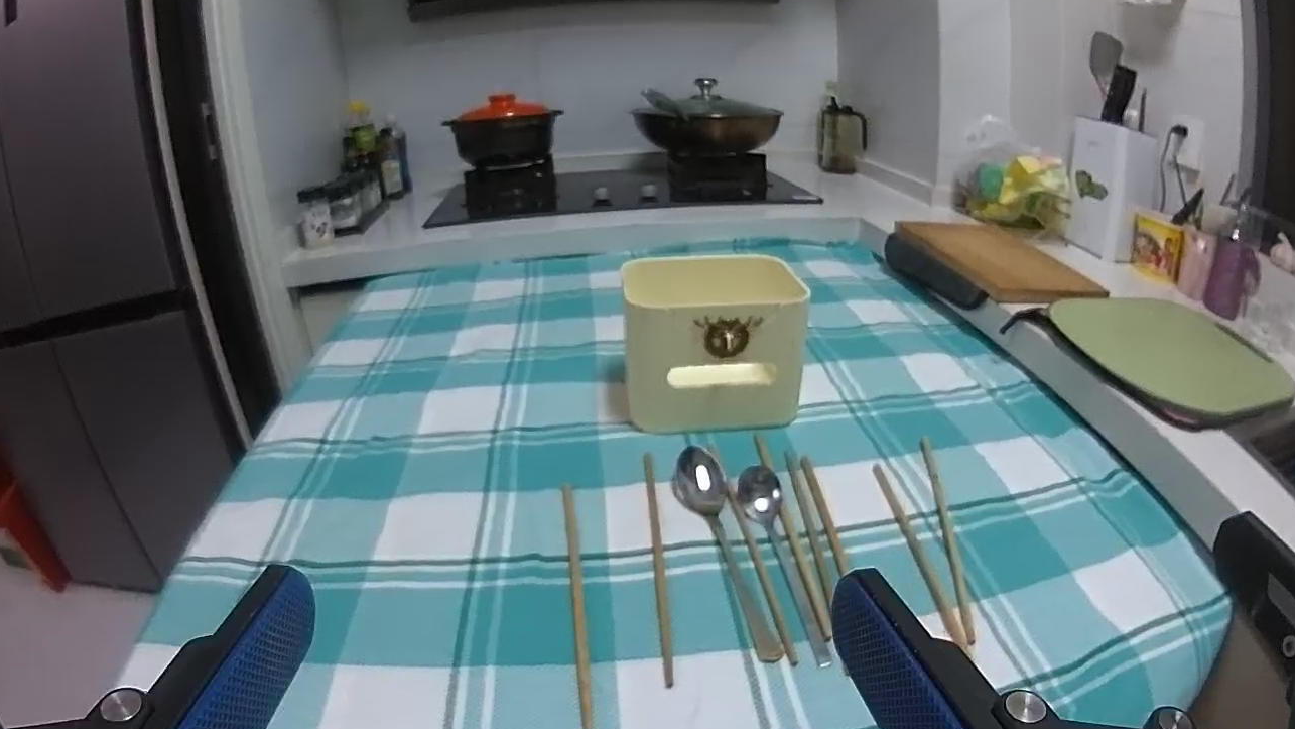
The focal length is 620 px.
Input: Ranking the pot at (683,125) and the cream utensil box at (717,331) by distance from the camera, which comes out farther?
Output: pot
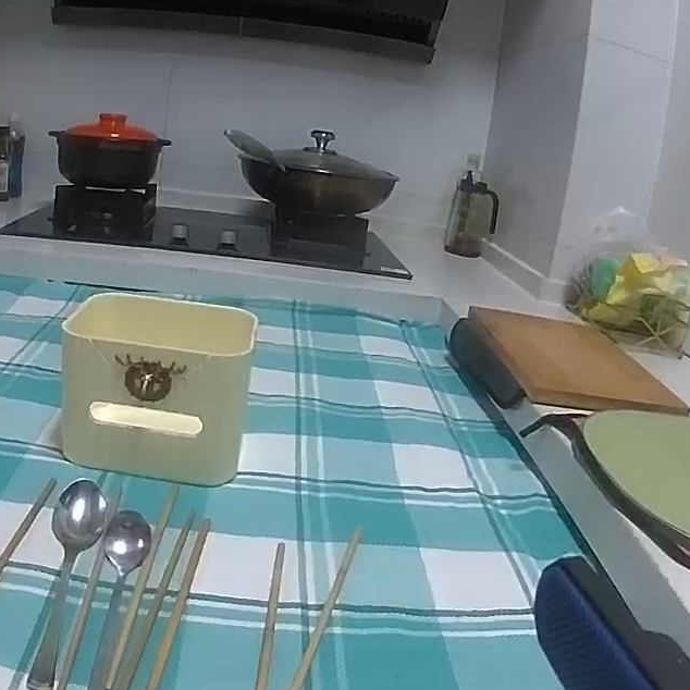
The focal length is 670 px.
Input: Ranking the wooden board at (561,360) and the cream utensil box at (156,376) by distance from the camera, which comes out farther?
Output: wooden board
